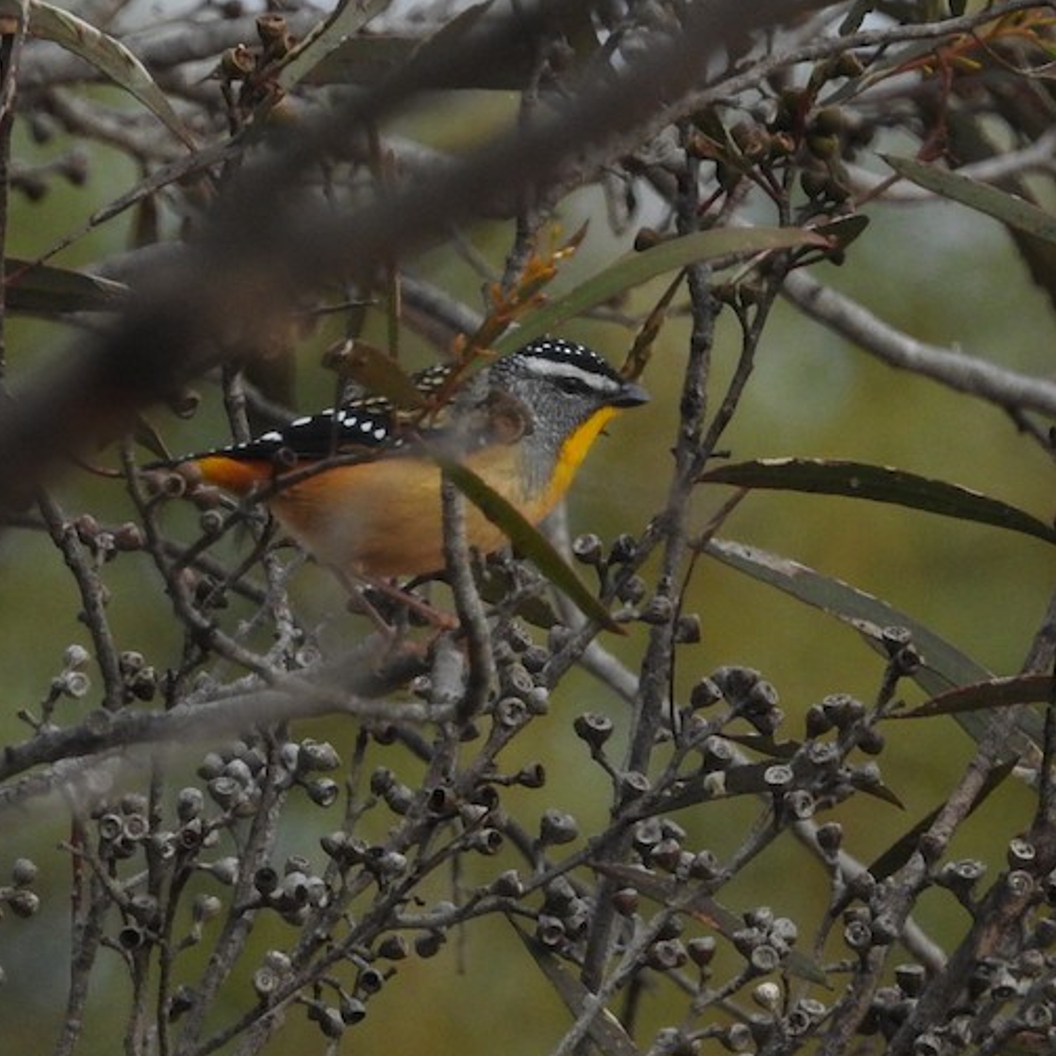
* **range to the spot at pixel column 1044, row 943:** 532 mm
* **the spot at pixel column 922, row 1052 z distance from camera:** 511 mm
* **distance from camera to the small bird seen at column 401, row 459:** 722 mm
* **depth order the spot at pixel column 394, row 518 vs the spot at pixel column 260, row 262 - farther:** the spot at pixel column 394, row 518
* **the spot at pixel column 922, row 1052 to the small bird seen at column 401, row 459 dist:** 240 mm
